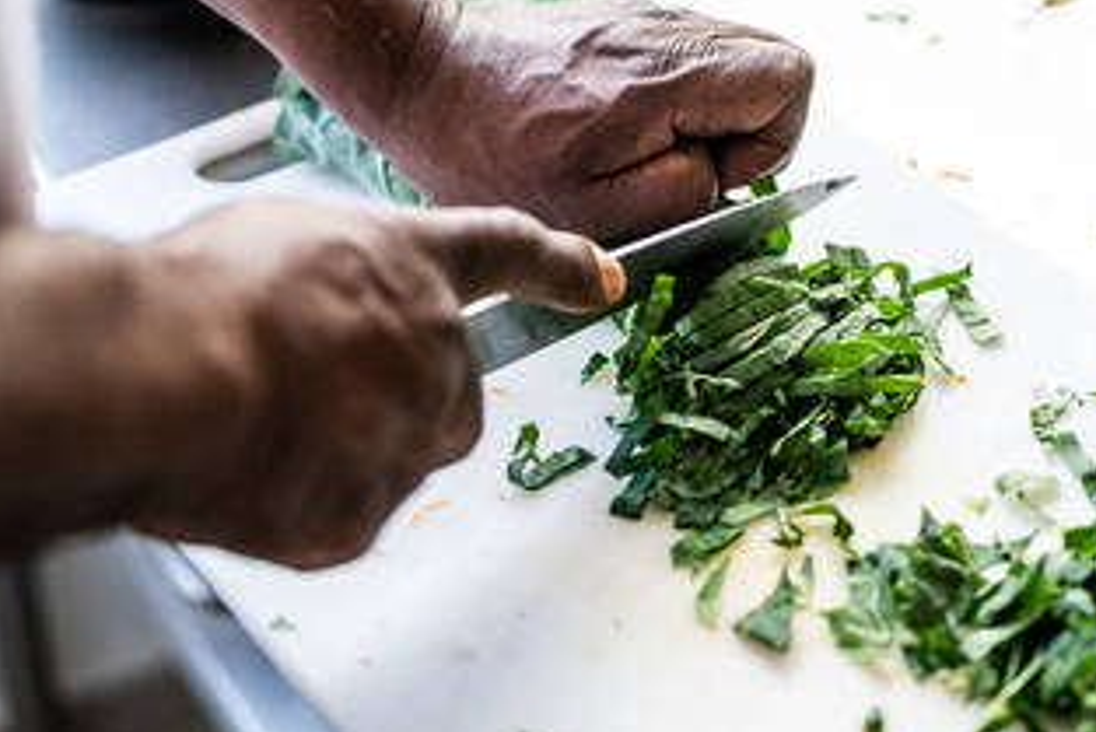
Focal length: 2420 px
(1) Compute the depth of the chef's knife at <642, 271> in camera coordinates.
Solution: roughly 92.1 centimeters
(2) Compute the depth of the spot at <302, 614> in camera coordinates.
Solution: roughly 85.8 centimeters
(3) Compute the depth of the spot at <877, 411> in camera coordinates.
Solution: roughly 91.2 centimeters
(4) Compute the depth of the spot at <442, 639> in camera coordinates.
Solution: roughly 85.0 centimeters
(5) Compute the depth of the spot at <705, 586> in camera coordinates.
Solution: roughly 85.6 centimeters
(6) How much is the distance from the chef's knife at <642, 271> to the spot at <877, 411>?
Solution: roughly 10.3 centimeters
